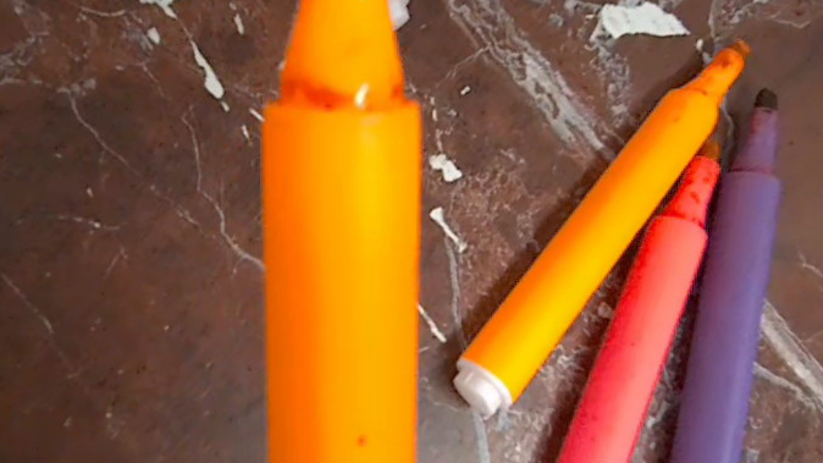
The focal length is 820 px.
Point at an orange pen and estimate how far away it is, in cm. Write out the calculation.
Position in the image: (340, 296)
Opposite edges: (266, 357), (418, 357)
Apparent size = 418 - 266 = 152 px
Physical size ≈ 1.4 cm
Distance = focal length × physical size / apparent size = 820 × 1.4 / 152 = 7.6 cm
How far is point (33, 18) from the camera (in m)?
0.190
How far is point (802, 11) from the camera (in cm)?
25.0
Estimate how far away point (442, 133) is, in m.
0.213
